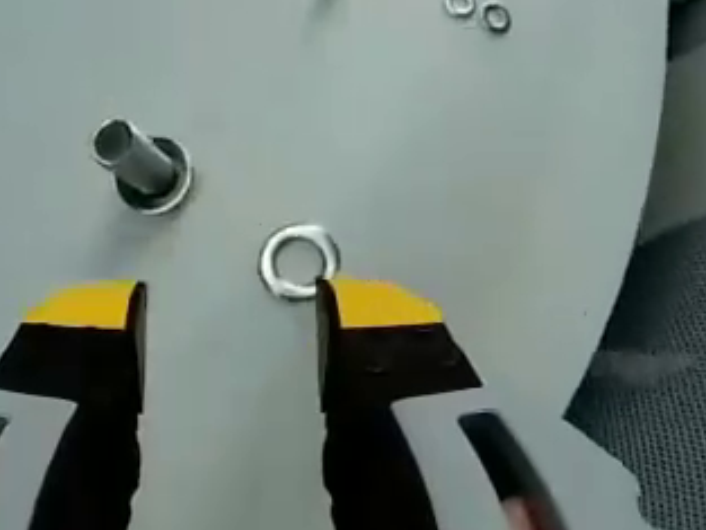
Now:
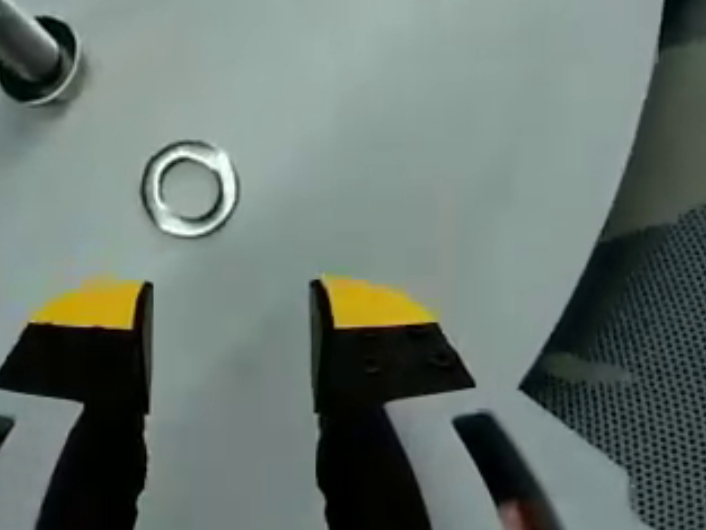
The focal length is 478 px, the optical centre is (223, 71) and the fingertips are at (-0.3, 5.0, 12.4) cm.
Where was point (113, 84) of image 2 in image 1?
[222, 186]
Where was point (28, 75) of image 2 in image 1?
[148, 189]
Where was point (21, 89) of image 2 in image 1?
[141, 200]
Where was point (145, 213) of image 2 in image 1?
[261, 284]
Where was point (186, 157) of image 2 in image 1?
[294, 236]
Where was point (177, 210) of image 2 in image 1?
[289, 280]
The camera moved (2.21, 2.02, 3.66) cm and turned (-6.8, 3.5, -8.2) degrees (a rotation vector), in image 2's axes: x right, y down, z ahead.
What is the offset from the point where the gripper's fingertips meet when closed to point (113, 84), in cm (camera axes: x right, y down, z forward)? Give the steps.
Match in image 1: (222, 186)
Lens distortion: small
Corrected for the turn = (222, 186) rotated by (6.8, -3.5, 8.2) degrees = (181, 124)
Disparity in x = 181 - 113 = 68 px
Pixels from centre = 181 - 223 = -42 px
Depth = (focal length * move right - pixels from centre * move ahead) / disparity = (478 * 2.21 - (-42) * 3.66) / 68 = (1056.38 - (-153.72)) / 68 = 1210.1 / 68 = 17.8 cm
Right of the camera = (x - centre x) * depth / focal length = (113 - 223) * 17.8 / 478 = -4.1 cm
Down from the camera = (y - centre y) * depth / focal length = (84 - 71) * 17.8 / 478 = 0.5 cm
From the fingertips = (right, down, depth) - fingertips = (-4.1, 0.5, 17.8) - (-0.3, 5.0, 12.4) = (-3.8, -4.5, 5.4) cm
If I closed now, would that point be between the fingertips? no
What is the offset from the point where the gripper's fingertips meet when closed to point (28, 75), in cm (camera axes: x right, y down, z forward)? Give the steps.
Match in image 1: (148, 189)
Lens distortion: too large to triangulate
Estimated depth: about 15.9 cm
Right of the camera: about -6.9 cm
Down from the camera: about 0.1 cm
From the fingertips = (right, down, depth) - fingertips = (-6.9, 0.1, 15.9) - (-0.3, 5.0, 12.4) = (-6.6, -4.9, 3.5) cm
If I closed now, would that point be between the fingertips? no
